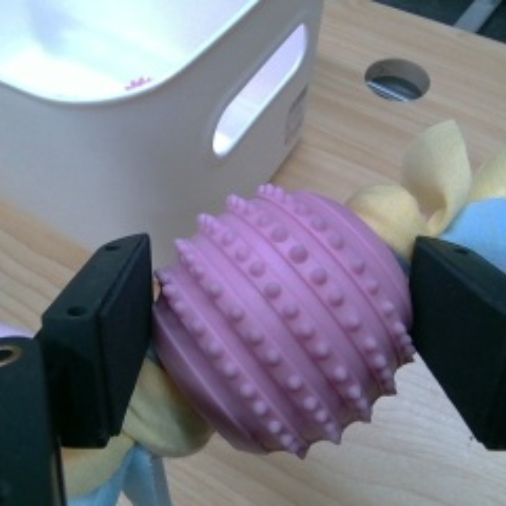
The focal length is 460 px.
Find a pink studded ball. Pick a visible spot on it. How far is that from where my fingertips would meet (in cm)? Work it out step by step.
Where the fingertips would meet: at (280, 279), depth ≈ 11.2 cm
Pink studded ball: at (283, 310), depth ≈ 8.0 cm
Forward = object depth − fingertip depth = 8.0 − 11.2 = -3.2 cm
Right of the fingertips ≈ -0.2 cm
Down from the fingertips ≈ 0.4 cm
Distance = √(forward² + right² + down²) = √((-3.2)² + (-0.2)² + 0.4²) = 3.2 cm
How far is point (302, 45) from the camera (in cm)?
23.5
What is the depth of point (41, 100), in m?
0.144
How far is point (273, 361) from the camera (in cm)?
7.9
